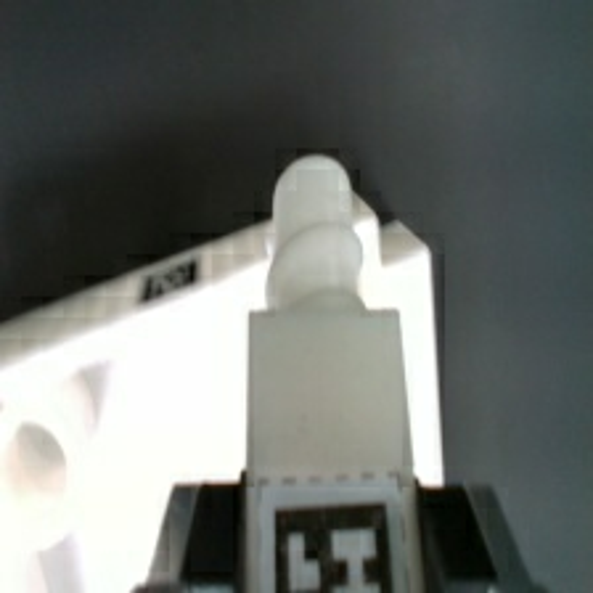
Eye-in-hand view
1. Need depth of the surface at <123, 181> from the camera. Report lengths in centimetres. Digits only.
17.2
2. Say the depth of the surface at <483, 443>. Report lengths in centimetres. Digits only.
22.9
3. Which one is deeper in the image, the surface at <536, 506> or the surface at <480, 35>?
surface at <536, 506>
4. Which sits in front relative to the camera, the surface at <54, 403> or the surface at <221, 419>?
surface at <54, 403>
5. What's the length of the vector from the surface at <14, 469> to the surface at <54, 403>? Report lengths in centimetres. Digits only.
3.0
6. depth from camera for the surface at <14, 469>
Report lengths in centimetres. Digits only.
16.5
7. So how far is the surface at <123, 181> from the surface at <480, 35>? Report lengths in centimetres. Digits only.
16.1
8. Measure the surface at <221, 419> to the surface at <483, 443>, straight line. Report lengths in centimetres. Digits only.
14.1
